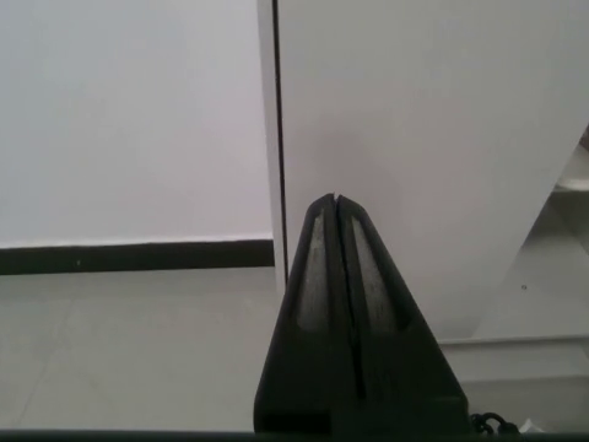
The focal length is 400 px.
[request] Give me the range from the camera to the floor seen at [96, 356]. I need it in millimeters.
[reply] 717 mm
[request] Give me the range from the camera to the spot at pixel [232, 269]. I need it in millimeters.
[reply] 843 mm
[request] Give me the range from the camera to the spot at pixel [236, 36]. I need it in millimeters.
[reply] 551 mm
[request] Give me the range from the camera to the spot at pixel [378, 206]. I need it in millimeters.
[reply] 368 mm
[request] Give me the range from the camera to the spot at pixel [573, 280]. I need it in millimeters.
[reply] 634 mm
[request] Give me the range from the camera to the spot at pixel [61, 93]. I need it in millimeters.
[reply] 601 mm
